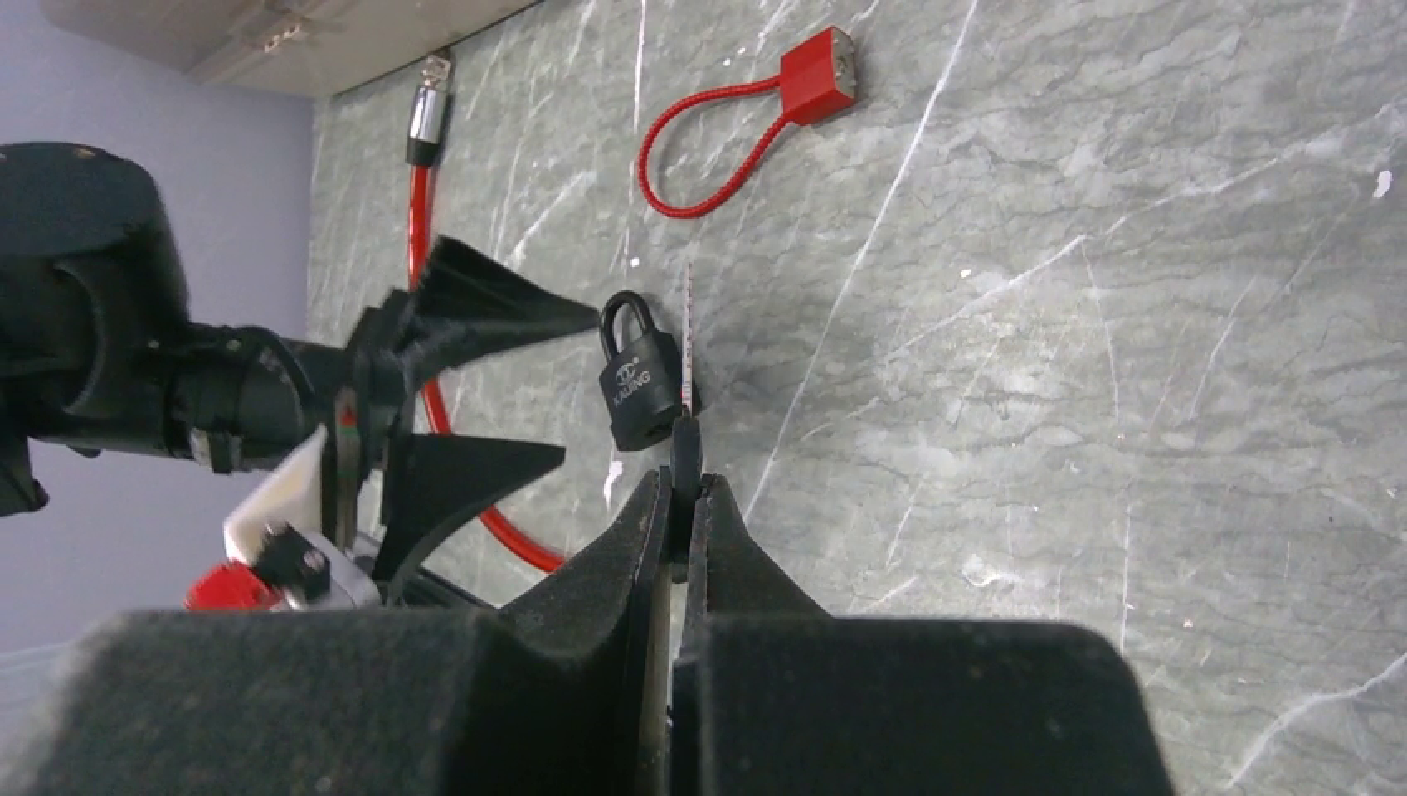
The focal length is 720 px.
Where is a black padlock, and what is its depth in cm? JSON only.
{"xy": [642, 380], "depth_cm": 39.1}
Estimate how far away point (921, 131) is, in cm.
31.2
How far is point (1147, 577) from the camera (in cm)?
25.8
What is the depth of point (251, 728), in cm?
3.0
